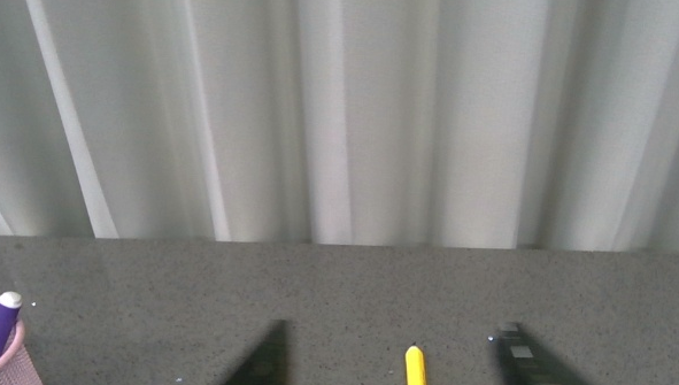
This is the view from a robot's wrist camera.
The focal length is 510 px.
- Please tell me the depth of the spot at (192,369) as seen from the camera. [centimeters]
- ~44.0 centimeters
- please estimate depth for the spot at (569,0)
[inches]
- ~20.2 inches
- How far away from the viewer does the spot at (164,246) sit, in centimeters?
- ~63.3 centimeters
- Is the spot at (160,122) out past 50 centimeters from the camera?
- yes
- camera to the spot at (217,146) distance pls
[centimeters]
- ~57.0 centimeters
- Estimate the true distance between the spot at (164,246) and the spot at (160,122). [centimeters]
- ~15.1 centimeters
